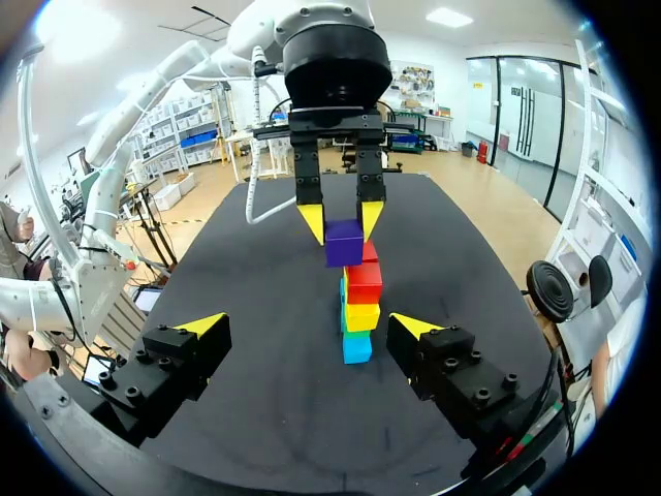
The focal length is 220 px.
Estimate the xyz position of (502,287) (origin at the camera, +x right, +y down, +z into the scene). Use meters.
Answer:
(0.332, 0.084, 0.280)

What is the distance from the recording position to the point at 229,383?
8.41 inches

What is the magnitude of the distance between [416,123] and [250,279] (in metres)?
4.525

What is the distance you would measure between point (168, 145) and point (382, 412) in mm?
5719

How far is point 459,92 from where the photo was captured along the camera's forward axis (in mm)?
3097

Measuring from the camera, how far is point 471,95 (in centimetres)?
302.7

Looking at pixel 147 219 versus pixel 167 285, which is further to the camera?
pixel 147 219

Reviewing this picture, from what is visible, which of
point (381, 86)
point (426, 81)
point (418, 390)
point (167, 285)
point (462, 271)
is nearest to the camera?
point (418, 390)

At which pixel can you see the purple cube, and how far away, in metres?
[343,242], 0.176 metres

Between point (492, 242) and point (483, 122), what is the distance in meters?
3.489

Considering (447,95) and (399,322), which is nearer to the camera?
(399,322)

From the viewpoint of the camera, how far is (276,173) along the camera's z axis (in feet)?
9.500

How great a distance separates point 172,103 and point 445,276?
550.6 centimetres

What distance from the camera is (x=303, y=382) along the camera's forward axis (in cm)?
21.7

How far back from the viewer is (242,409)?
0.187 meters

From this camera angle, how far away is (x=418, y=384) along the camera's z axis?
64 millimetres

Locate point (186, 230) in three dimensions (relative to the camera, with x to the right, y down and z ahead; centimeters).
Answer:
(-137.4, -10.5, 201.3)

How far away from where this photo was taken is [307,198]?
0.574ft
